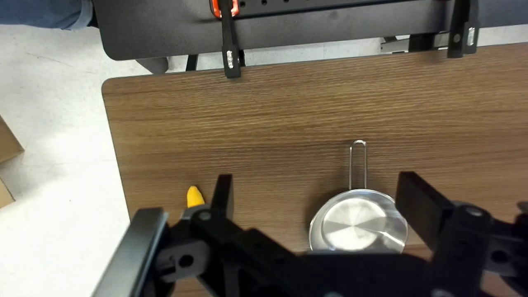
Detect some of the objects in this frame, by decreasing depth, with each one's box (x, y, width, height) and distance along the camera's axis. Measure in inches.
silver metal pan: [309, 140, 99, 113]; 16.8 in
yellow object: [187, 186, 18, 22]; 16.2 in
black clamp: [216, 0, 25, 78]; 13.1 in
black clamp: [447, 0, 33, 58]; 12.3 in

